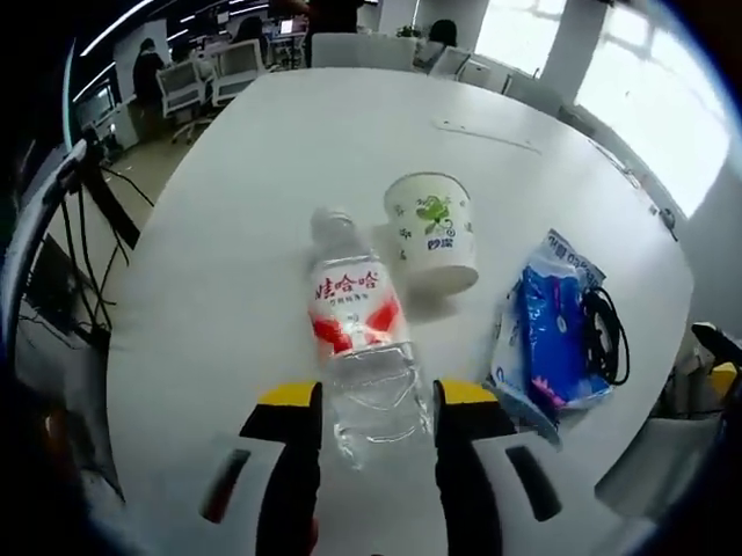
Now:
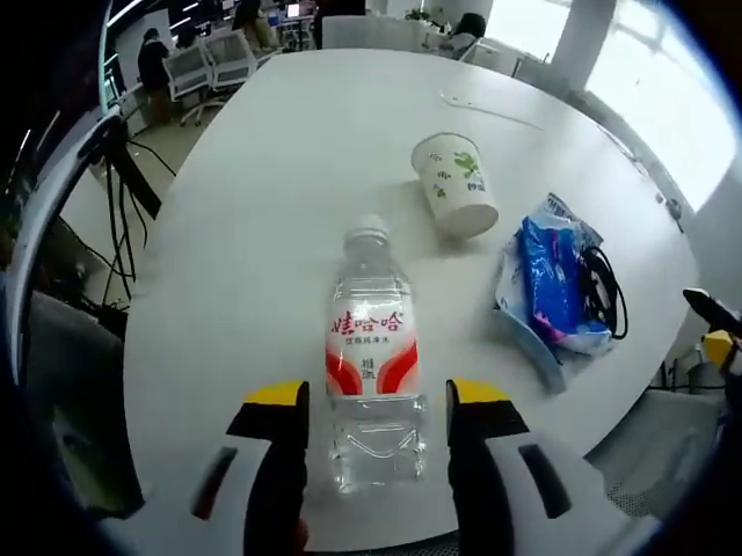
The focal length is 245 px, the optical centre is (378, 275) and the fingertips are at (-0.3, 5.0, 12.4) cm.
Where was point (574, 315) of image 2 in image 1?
[574, 370]
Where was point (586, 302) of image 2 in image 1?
[588, 356]
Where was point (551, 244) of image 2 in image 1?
[553, 293]
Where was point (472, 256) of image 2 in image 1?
[458, 317]
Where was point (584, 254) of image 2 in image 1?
[587, 297]
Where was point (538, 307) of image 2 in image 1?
[537, 370]
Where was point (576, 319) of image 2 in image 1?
[577, 373]
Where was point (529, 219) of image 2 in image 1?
[529, 269]
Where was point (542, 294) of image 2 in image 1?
[541, 354]
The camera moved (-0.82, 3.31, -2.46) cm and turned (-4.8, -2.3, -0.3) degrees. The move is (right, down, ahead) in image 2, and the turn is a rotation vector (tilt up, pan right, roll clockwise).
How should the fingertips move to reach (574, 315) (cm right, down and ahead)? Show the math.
In image 1: (574, 370)
Lens distortion: too large to triangulate
Depth ≈ 16.5 cm
Right of the camera ≈ 17.6 cm
Down from the camera ≈ 3.6 cm
From the fingertips = (right, down, depth) - fingertips = (17.6, 3.6, 16.5) - (-0.3, 5.0, 12.4) = (17.9, -1.4, 4.1) cm
Is that point where the fingertips would close? no
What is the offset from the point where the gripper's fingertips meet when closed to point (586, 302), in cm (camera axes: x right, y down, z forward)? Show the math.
In image 1: (588, 356)
Lens distortion: too large to triangulate
Depth ≈ 16.6 cm
Right of the camera ≈ 19.4 cm
Down from the camera ≈ 2.6 cm
From the fingertips = (right, down, depth) - fingertips = (19.4, 2.6, 16.6) - (-0.3, 5.0, 12.4) = (19.7, -2.4, 4.2) cm
Is that point where the fingertips would close? no
